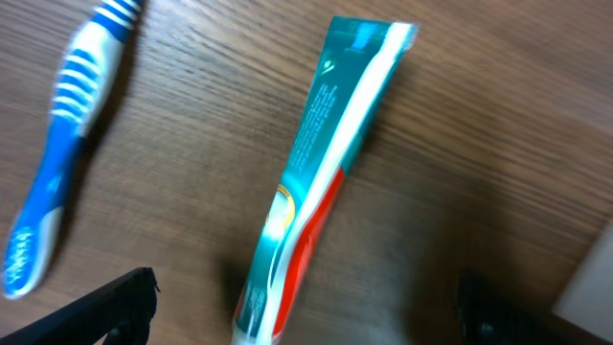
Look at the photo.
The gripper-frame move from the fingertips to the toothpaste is two centimetres to the right, seven centimetres up and three centimetres forward.
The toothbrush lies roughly ten centimetres from the fingertips.
